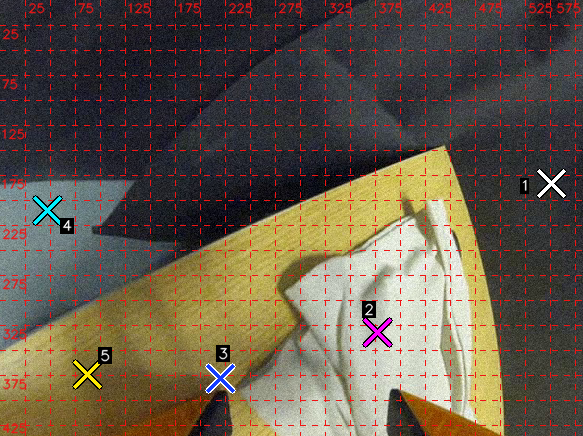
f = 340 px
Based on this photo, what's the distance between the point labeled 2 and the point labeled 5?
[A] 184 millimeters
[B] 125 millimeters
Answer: A
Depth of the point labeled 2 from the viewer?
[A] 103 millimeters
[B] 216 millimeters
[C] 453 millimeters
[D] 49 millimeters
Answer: B
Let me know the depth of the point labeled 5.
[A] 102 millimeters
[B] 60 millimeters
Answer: A
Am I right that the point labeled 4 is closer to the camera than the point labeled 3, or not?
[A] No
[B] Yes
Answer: A
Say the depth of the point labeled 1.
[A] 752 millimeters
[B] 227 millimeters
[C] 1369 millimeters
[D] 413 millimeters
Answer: D
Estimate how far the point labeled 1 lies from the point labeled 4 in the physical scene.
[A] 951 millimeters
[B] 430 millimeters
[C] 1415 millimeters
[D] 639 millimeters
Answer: A
